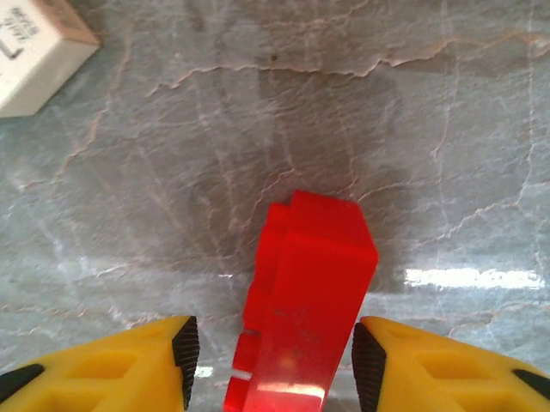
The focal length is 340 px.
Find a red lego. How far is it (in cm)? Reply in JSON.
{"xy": [318, 257], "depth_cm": 6.9}
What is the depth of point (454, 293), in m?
0.10
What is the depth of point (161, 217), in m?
0.10
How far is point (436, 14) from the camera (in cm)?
7.8
